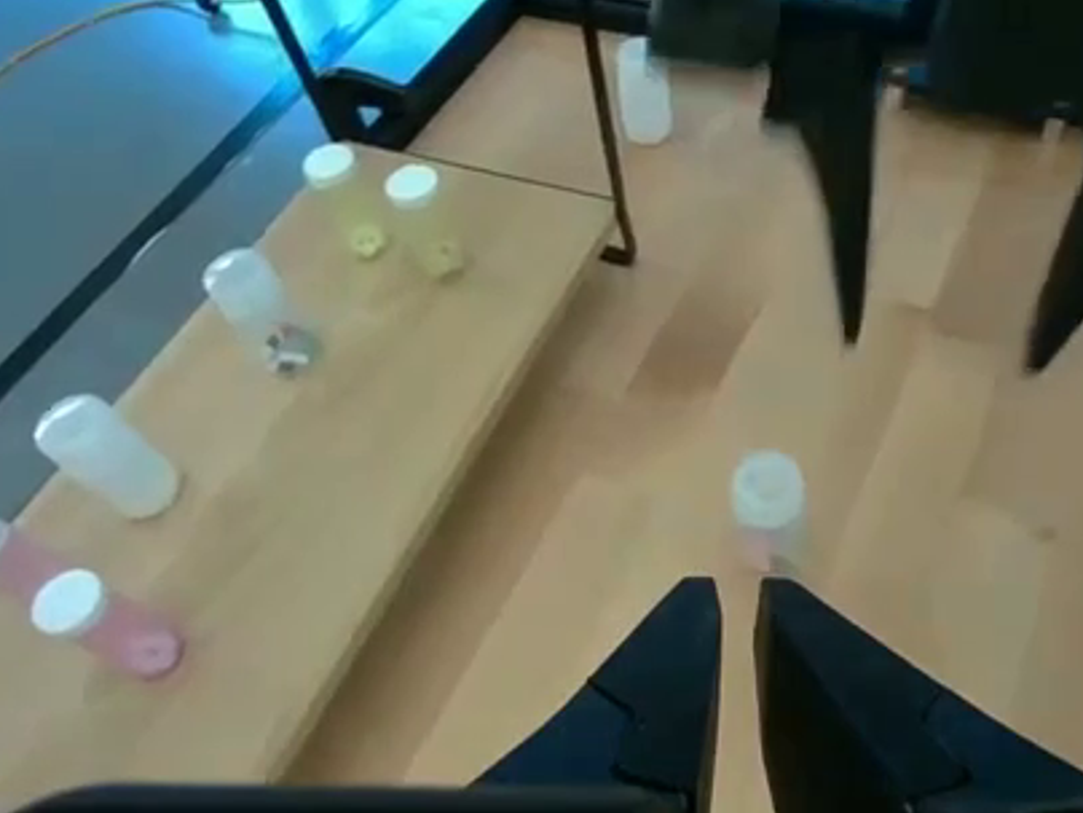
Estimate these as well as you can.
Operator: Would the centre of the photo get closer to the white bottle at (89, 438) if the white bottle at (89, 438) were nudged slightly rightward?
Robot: Yes
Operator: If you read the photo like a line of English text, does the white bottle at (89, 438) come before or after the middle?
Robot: Before
